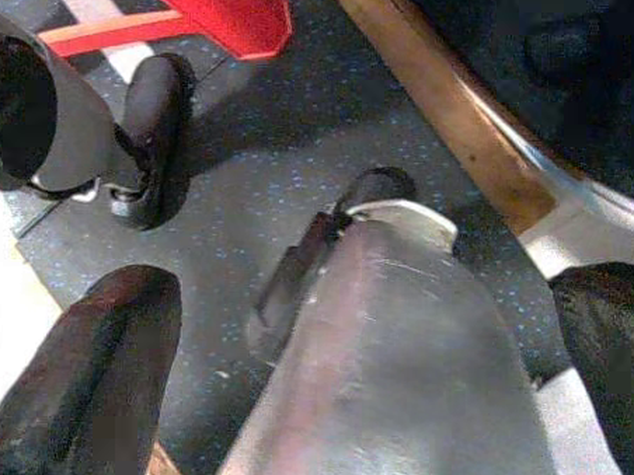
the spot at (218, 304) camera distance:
26.2 in.
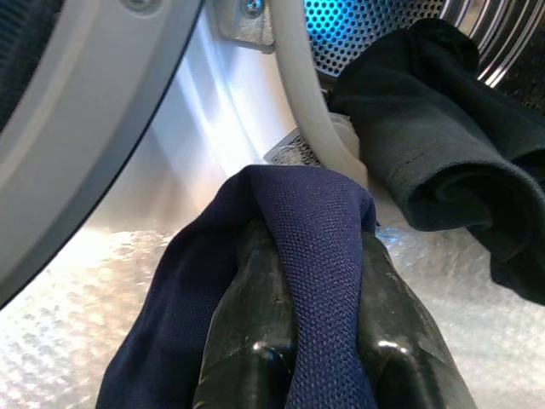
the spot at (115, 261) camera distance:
5.6 in.
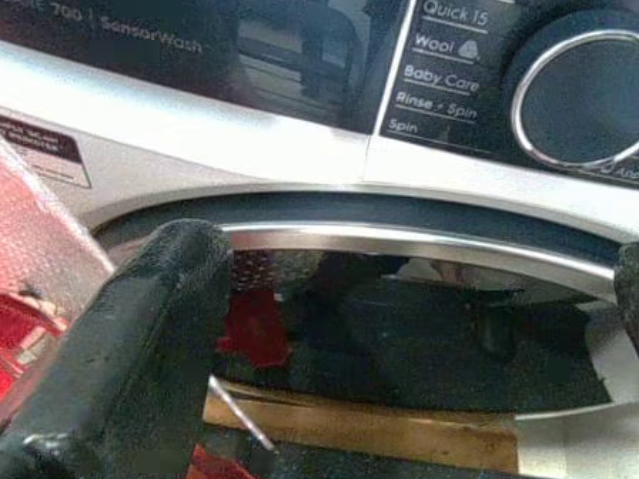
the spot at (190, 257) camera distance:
3.3 in.
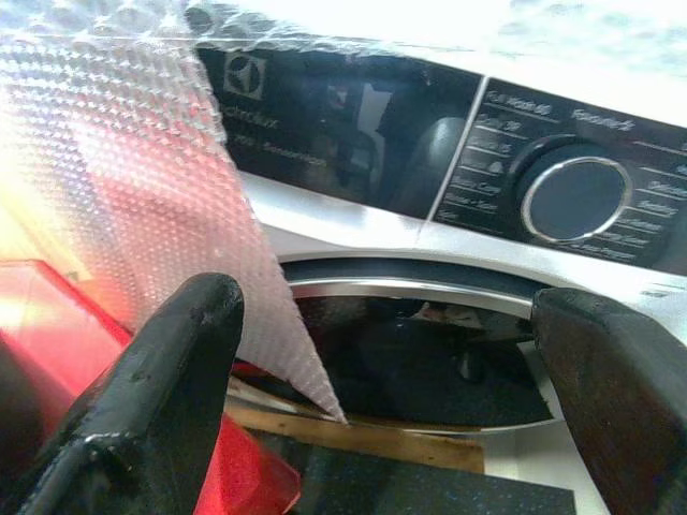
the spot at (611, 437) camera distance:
2.8 in.
